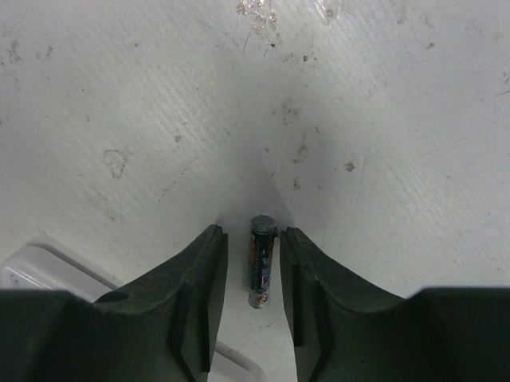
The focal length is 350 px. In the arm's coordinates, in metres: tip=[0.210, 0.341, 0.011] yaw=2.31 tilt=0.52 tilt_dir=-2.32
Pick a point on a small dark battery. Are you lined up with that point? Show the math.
Small dark battery: at (263, 224)
Going straight down, the gripper lands at: (252, 232)
Offset right in the picture ≈ 0.005 m
Offset up in the picture ≈ 0.005 m
Picture right, in the arm's axes = (cos(yaw), sin(yaw)) = (cos(2.31), sin(2.31)) = (-0.674, 0.739)
Picture up, in the arm's axes = (-sin(yaw), cos(yaw)) = (-0.739, -0.674)
Move = offset right · picture right + offset up · picture up = 0.005 · (-0.674, 0.739) + 0.005 · (-0.739, -0.674) = (-0.007, 0.000) m
Goal = tip + move = (0.210, 0.341) + (-0.007, 0.000) = (0.203, 0.341) m
Distance to move = √((-0.007)² + 0.000²) = 0.007 m
Lined up (within 0.02 m)? 0.007 < 0.02, so yes
